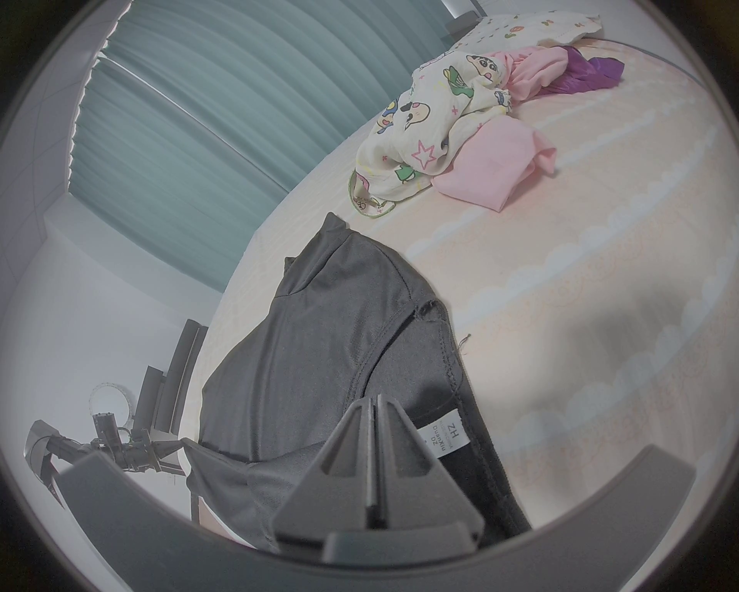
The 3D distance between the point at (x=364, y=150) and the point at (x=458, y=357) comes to 21.2 centimetres.
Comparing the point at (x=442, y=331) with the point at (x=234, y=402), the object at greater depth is the point at (x=234, y=402).
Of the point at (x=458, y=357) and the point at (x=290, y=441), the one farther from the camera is the point at (x=290, y=441).
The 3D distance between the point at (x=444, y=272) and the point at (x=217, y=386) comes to 48.1 centimetres.
